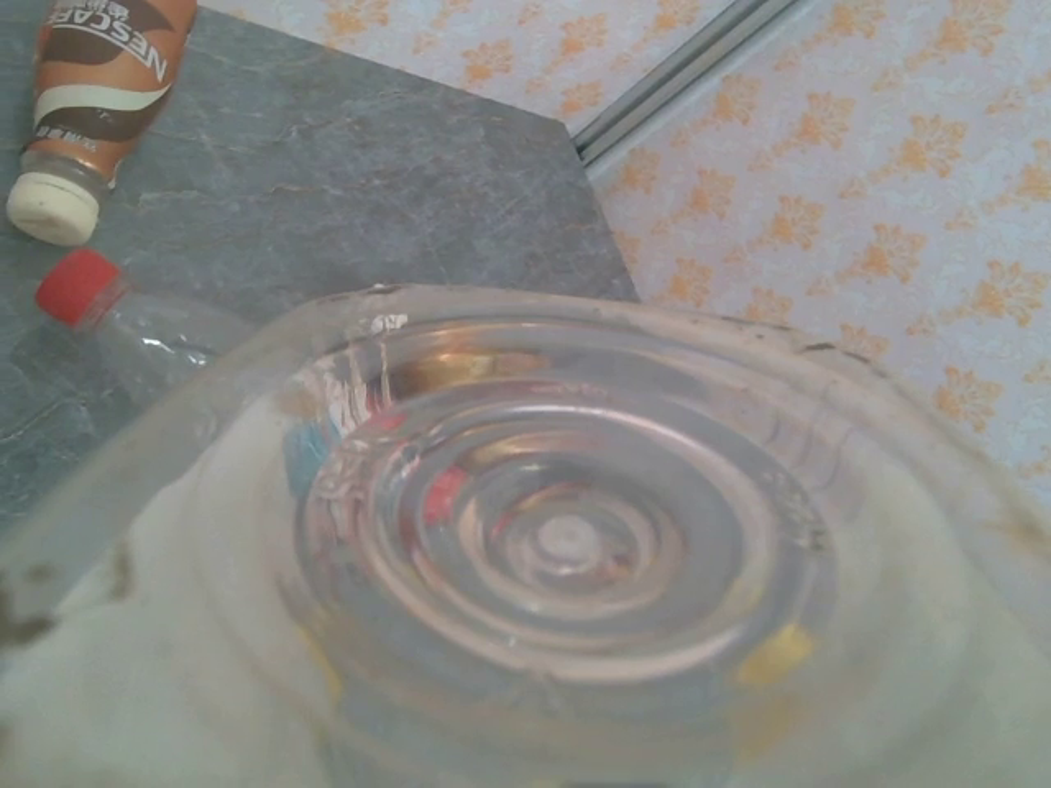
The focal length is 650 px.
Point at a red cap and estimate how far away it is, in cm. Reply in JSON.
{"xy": [68, 294], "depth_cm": 26.0}
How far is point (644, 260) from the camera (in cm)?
74.2
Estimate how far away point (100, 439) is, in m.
0.285
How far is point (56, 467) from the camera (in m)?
0.270
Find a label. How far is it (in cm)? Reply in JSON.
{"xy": [107, 53], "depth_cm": 29.8}
